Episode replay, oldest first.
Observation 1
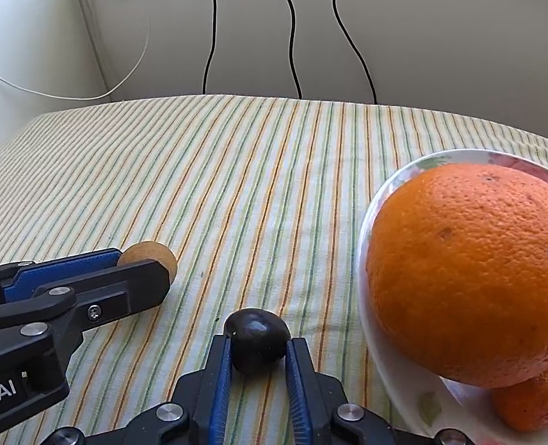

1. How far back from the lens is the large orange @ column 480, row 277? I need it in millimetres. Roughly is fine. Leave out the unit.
61
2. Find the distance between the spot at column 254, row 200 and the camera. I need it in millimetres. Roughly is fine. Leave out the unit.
187
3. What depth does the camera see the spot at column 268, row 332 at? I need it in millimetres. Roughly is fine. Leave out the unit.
113
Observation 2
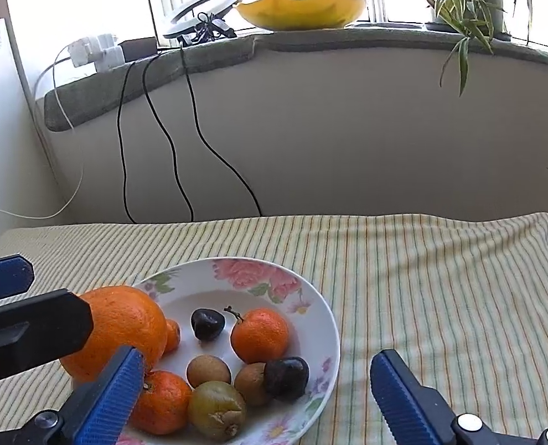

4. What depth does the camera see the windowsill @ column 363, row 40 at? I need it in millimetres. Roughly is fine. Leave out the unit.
386
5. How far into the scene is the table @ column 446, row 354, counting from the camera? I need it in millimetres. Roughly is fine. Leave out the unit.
196
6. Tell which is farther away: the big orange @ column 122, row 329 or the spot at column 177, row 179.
spot at column 177, row 179
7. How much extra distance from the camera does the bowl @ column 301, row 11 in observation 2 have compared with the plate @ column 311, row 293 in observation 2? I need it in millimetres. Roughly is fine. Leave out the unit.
163
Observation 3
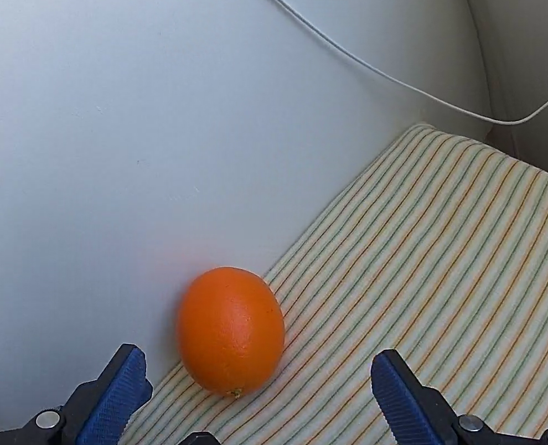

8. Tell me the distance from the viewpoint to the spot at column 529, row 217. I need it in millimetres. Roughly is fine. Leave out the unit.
142
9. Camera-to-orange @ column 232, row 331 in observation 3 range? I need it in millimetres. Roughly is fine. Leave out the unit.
162
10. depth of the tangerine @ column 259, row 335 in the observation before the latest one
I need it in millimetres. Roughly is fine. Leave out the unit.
192
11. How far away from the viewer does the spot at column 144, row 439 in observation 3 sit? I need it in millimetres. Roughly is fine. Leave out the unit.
180
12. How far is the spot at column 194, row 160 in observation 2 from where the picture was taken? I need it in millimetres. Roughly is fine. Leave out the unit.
507
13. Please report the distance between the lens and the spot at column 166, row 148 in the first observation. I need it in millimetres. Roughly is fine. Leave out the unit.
230
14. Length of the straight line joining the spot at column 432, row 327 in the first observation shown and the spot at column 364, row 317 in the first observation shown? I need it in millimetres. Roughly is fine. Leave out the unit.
32
